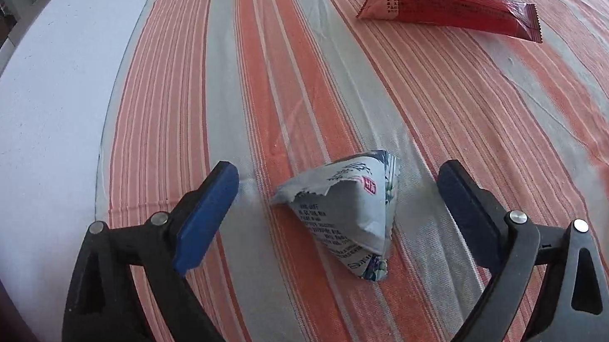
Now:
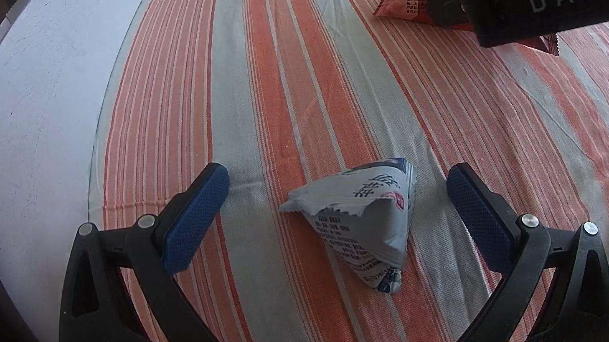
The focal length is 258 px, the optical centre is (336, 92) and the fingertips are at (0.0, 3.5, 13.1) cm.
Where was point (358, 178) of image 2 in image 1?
[335, 168]
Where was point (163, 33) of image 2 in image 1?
[160, 46]
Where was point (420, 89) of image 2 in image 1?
[402, 85]
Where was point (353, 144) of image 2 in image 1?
[337, 139]
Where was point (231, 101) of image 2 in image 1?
[224, 106]
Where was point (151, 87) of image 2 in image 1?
[151, 97]
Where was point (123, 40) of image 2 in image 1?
[123, 55]
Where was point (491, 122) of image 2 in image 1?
[475, 112]
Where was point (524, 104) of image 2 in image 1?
[510, 93]
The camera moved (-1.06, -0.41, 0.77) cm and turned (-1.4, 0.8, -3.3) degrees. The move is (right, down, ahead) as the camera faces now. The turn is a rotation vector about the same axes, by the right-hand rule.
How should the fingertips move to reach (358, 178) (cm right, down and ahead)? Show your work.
In image 1: (335, 168)
Lens distortion: small
Corrected for the turn = (335, 168) rotated by (1.4, -0.8, 3.3) degrees = (327, 161)
Parallax in x = 327 − 358 = -31 px
Pixels from centre = 327 − 336 = -9 px
Depth = (focal length × move right − pixels from centre × move ahead) / parallax = (258 × (-1.06) − (-9) × 0.77) / (-31) = (-273.48 − (-6.93)) / (-31) = -266.55 / (-31) = 8.6 cm
Right of the camera ≈ 0.8 cm
Down from the camera ≈ 3.0 cm
Offset = (right, down, depth) − fingertips = (0.8, 3.0, 8.6) − (0.0, 3.5, 13.1) = (0.8, -0.5, -4.5) cm
Would closing now pinch that exact spot? maybe
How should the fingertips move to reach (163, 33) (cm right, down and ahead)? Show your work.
In image 1: (160, 46)
Lens distortion: too large to triangulate
Depth by eye ≈ 17.9 cm
Right of the camera ≈ -14.7 cm
Down from the camera ≈ -5.0 cm
Offset = (right, down, depth) − fingertips = (-14.7, -5.0, 17.9) − (0.0, 3.5, 13.1) = (-14.7, -8.5, 4.8) cm
Would closing now pinch that exact spot? no
